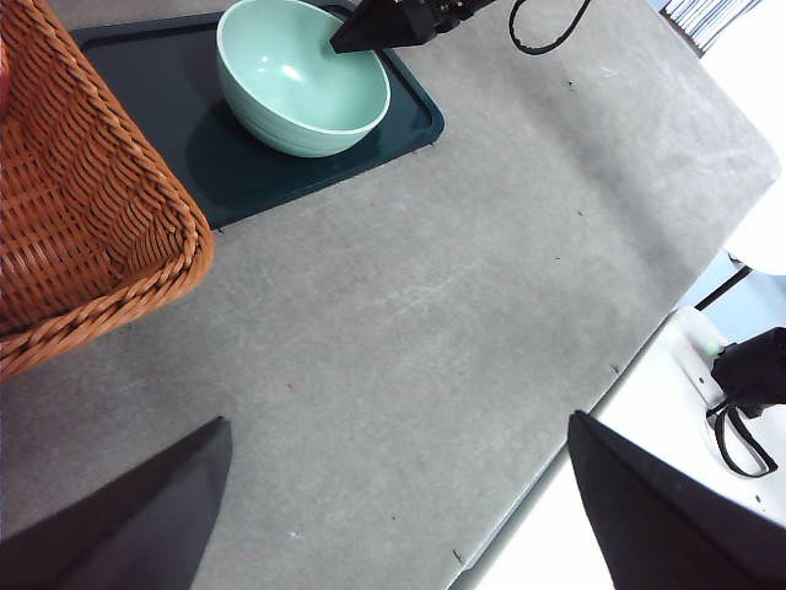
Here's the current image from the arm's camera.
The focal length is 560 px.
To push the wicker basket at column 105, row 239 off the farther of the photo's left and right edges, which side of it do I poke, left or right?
left

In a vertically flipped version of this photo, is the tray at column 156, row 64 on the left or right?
left

